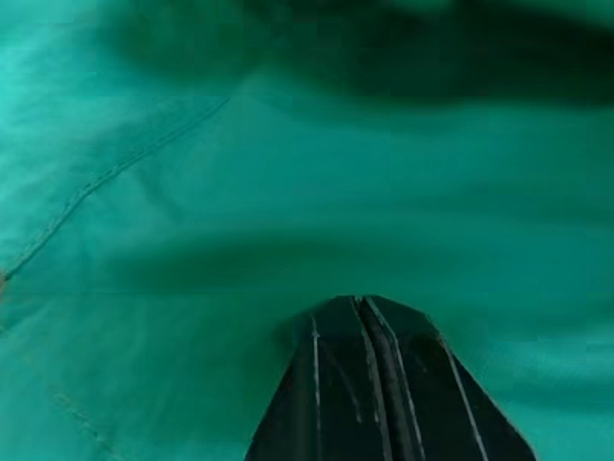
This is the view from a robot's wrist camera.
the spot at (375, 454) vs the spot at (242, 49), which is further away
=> the spot at (242, 49)
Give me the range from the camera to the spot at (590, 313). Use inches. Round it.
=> 4 inches
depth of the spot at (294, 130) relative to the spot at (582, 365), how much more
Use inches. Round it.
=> 1 inch
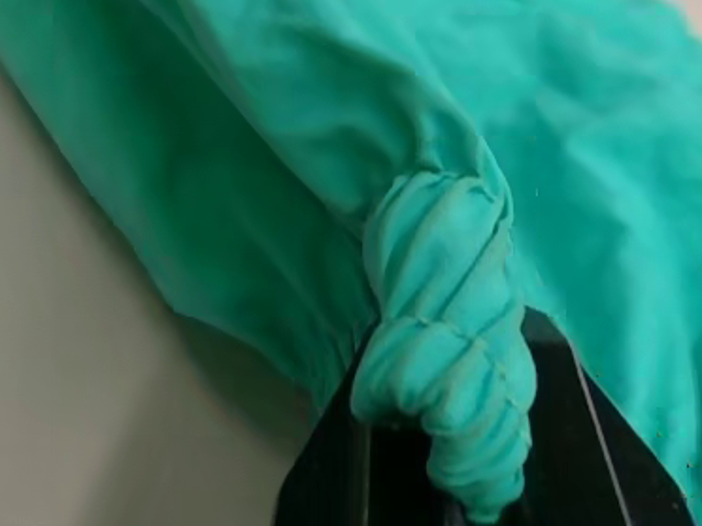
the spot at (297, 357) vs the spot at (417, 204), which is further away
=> the spot at (297, 357)
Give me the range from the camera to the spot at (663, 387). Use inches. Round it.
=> 5 inches
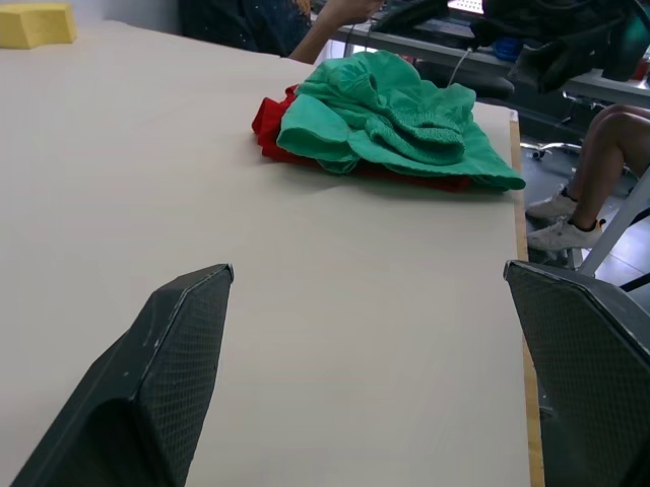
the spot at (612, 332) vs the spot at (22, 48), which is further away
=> the spot at (22, 48)
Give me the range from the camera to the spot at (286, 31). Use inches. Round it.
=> 37 inches
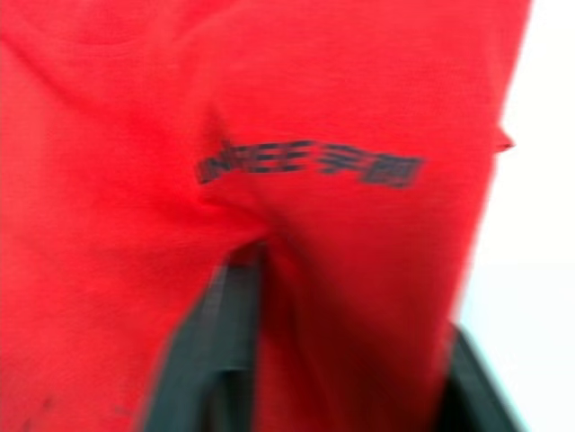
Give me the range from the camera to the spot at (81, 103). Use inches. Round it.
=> 4 inches
